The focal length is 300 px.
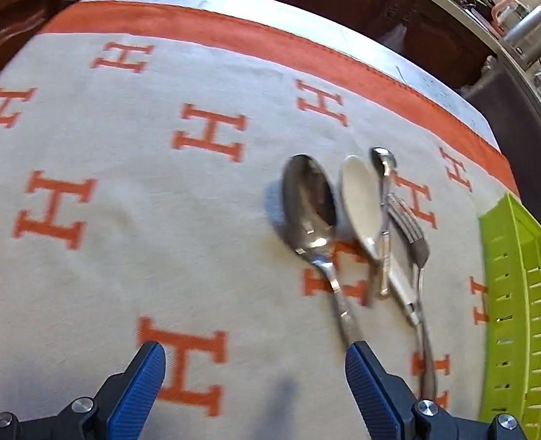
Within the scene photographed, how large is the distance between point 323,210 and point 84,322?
0.146m

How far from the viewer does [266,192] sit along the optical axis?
191mm

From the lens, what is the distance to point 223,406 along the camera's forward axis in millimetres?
129

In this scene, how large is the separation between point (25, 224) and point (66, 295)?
0.053m

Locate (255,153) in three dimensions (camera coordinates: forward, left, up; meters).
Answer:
(0.202, 0.010, 0.045)

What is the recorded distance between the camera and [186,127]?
0.194 meters

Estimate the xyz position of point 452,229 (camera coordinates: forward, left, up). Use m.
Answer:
(0.247, -0.171, -0.002)

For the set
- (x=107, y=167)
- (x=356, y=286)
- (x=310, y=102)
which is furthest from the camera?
(x=310, y=102)

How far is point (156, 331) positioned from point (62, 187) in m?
0.103

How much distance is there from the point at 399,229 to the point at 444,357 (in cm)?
10.7

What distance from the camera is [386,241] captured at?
7.79 inches

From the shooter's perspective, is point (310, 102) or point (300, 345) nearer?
point (300, 345)

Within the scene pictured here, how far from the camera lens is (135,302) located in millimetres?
138

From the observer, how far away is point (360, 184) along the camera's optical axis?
0.194 metres

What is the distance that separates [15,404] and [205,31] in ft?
1.094

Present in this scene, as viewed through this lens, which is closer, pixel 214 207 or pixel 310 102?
pixel 214 207

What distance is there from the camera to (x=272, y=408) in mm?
136

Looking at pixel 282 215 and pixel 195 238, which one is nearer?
pixel 195 238

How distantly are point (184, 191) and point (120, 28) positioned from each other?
0.207 meters

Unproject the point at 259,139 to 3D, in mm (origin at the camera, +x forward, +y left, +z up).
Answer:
(209, 7, 57)

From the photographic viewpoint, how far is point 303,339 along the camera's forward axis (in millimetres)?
158

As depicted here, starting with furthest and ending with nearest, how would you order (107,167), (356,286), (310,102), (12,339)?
1. (310,102)
2. (356,286)
3. (107,167)
4. (12,339)

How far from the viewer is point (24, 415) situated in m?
0.089
